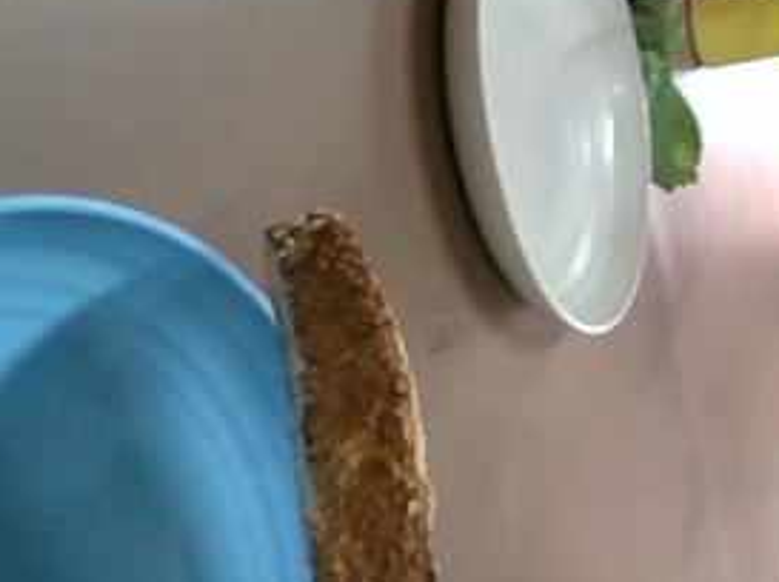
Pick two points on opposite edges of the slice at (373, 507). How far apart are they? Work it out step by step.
True size: about 1.6 cm
Edges: (305, 515), (436, 501)
Size in the image = sqrt((436 - 305)^2 + (515 - 501)^2) = 132 px
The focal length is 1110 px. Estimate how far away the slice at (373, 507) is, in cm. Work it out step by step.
Distance = focal length * true size / size in the image = 1110 * 1.6 / 132 = 13.5 cm
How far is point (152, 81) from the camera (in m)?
0.280
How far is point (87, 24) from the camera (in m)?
0.261
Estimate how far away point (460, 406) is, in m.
0.424
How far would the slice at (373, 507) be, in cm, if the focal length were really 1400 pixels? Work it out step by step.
Distance = focal length * true size / size in the image = 1400 * 1.6 / 132 = 17.0 cm
